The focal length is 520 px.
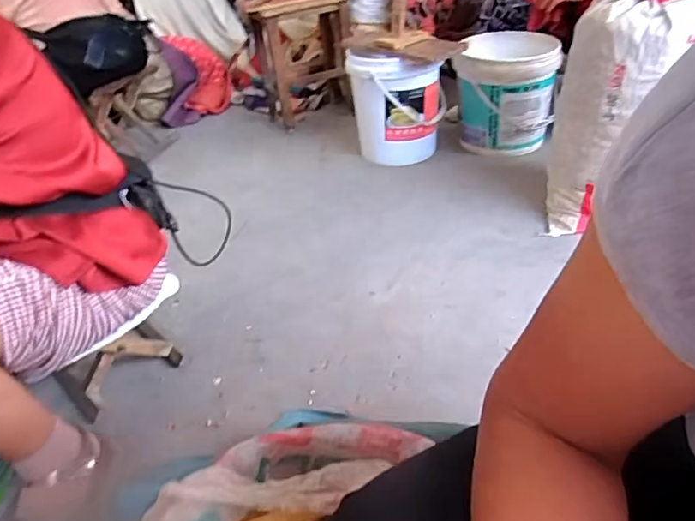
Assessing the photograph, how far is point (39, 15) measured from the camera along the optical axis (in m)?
1.527

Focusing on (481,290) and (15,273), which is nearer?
(15,273)

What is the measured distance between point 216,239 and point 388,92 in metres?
0.634

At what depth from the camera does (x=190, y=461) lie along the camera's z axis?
2.771 feet

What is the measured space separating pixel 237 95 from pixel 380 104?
98.1 cm

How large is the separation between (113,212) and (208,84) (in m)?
1.569

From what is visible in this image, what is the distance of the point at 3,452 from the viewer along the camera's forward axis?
0.692m

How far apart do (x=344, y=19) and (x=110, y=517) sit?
1685 millimetres

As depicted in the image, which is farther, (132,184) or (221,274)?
(221,274)

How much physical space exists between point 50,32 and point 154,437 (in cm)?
127.8

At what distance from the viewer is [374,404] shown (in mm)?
914

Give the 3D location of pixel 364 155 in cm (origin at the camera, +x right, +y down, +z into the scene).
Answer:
(5.9, -35.8, 177.2)

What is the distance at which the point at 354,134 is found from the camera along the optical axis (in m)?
1.945

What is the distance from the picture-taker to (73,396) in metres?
0.986

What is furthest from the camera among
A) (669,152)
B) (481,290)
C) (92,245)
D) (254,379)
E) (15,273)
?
(481,290)

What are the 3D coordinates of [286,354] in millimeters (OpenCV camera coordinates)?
(-121, 186, 1048)

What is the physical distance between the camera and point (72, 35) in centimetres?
155.6

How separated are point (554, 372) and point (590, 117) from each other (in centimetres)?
101.9

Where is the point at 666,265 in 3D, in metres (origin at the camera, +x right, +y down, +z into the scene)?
(0.129, 0.002, 0.209)

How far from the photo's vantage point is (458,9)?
1.872 meters

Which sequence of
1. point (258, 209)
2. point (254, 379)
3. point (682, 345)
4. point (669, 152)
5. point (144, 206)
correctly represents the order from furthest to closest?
point (258, 209), point (254, 379), point (144, 206), point (682, 345), point (669, 152)

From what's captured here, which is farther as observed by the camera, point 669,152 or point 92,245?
point 92,245

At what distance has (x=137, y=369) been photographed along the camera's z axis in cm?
103.2
